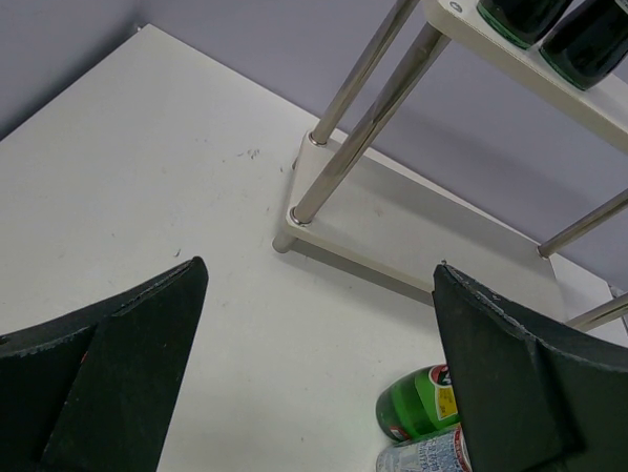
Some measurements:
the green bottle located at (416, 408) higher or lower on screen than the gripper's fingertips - lower
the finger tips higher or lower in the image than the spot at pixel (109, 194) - lower
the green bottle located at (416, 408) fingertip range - 338 mm
